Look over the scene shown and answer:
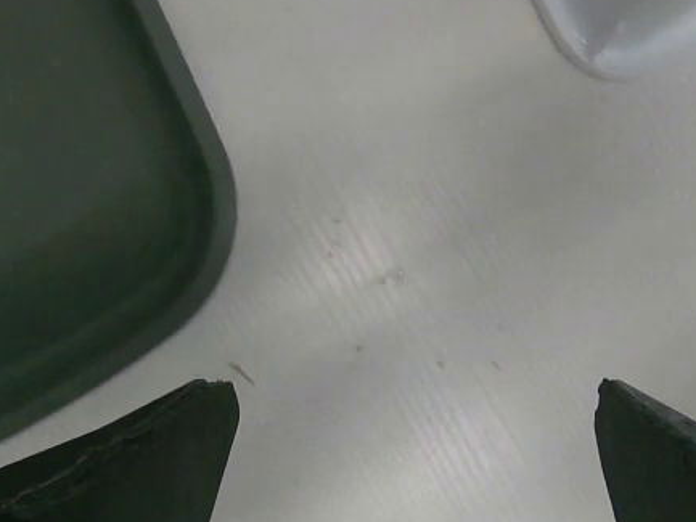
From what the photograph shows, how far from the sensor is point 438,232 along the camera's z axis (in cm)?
31.4

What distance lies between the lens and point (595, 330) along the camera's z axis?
32.3 centimetres

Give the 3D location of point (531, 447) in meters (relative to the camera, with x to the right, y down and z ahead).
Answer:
(0.096, 0.098, 0.318)

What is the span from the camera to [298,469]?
304mm

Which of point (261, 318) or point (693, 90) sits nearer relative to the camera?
point (261, 318)

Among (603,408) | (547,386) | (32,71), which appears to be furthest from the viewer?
(547,386)

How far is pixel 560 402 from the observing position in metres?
0.320

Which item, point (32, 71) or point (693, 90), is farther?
point (693, 90)

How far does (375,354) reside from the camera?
309 mm

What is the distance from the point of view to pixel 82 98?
0.294 metres

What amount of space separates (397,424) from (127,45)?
214mm

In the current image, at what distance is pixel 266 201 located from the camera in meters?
0.305

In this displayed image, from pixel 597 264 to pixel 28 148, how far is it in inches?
10.88

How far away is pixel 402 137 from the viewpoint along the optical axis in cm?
31.3

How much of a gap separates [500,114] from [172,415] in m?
0.250

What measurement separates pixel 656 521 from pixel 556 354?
0.743 feet

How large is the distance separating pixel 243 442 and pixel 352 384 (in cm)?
5.9

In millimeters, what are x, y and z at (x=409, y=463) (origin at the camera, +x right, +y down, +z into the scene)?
(31, 102, 311)

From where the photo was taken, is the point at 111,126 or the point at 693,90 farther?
the point at 693,90

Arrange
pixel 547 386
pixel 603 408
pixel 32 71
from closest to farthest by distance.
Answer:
pixel 603 408, pixel 32 71, pixel 547 386

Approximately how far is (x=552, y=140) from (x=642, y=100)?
0.056m

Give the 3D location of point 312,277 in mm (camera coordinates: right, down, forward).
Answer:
(-16, 8, 307)

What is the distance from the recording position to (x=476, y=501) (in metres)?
0.314
